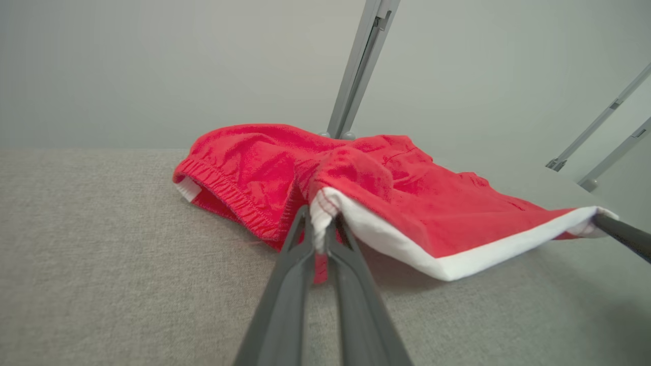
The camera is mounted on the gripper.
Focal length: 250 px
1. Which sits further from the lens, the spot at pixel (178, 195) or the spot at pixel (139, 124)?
The spot at pixel (139, 124).
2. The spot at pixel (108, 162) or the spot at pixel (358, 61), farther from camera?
The spot at pixel (358, 61).
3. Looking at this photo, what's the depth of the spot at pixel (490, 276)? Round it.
22 cm.
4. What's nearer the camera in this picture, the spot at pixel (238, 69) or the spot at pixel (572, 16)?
The spot at pixel (238, 69).
